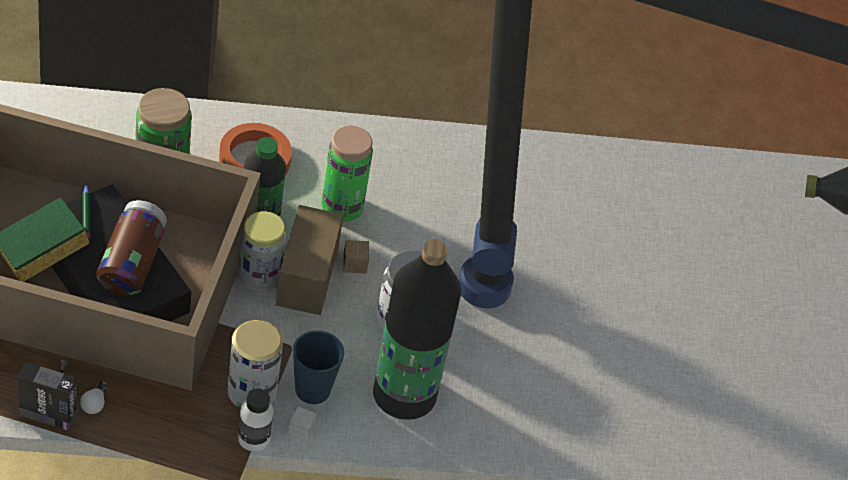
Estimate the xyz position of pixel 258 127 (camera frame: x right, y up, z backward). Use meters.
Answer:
(-0.245, 0.167, -2.940)

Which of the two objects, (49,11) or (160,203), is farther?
(49,11)

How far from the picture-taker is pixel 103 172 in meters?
2.812

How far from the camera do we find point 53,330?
262.4 cm

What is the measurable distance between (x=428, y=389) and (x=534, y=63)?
1.952m

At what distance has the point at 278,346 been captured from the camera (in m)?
2.567

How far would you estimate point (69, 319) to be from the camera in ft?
8.520

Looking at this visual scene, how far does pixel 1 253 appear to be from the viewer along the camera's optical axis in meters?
2.684

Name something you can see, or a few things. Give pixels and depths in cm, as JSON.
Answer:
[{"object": "cube", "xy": [356, 256], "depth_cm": 279.5}, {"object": "box", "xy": [309, 260], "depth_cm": 272.4}]

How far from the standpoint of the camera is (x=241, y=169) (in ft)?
9.039

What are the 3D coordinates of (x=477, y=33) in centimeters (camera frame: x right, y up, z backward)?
(12.2, 46.9, -450.7)

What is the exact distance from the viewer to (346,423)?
2.652m

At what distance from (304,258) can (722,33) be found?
2135 millimetres

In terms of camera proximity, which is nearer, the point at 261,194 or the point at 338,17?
the point at 261,194

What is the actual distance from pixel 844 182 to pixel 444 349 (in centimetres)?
56.2

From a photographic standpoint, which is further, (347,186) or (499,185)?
(347,186)

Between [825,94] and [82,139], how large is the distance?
2251mm

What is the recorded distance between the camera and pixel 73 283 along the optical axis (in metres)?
2.694
